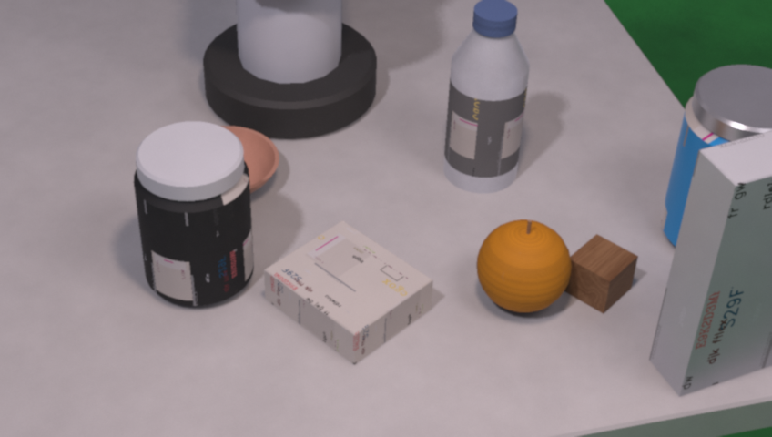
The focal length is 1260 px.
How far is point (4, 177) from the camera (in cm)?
92.6
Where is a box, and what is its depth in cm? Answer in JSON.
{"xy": [348, 290], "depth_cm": 80.4}
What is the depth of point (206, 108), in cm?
100.0
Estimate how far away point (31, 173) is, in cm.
93.1
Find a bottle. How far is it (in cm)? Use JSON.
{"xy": [486, 102], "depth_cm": 87.6}
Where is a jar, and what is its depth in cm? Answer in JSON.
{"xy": [194, 213], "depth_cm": 77.1}
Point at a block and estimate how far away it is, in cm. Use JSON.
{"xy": [601, 273], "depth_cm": 82.2}
